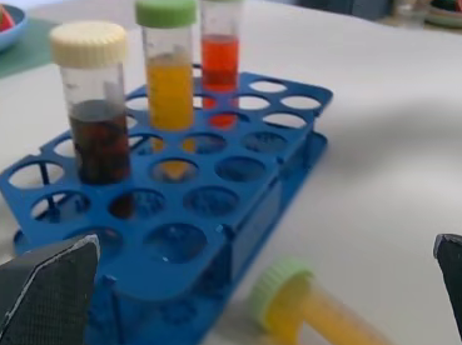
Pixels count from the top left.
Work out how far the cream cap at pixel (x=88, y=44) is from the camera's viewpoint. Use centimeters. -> 21.0
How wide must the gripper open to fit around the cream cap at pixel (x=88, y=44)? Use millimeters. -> 33
